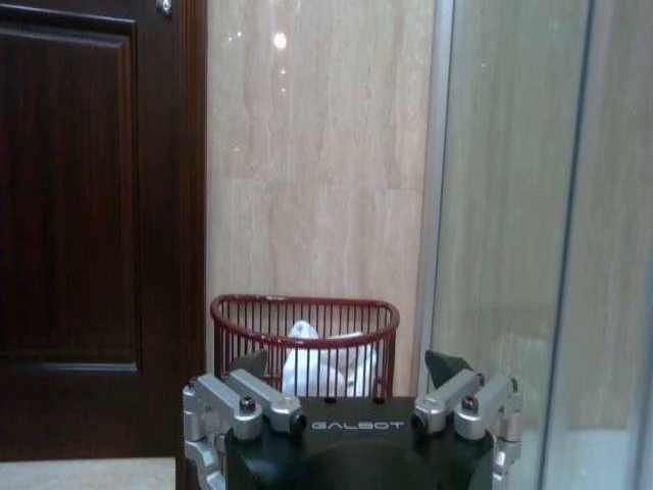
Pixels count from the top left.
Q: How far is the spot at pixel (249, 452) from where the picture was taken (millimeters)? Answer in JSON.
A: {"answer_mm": 120}
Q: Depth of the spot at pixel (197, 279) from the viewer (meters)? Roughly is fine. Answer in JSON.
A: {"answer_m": 0.71}
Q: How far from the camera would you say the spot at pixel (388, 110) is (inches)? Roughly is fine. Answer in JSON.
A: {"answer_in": 29}
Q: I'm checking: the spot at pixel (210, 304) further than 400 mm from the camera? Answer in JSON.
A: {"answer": true}
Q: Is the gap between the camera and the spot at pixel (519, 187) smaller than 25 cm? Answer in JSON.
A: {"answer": false}
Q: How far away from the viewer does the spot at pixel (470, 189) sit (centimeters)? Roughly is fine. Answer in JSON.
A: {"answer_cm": 66}
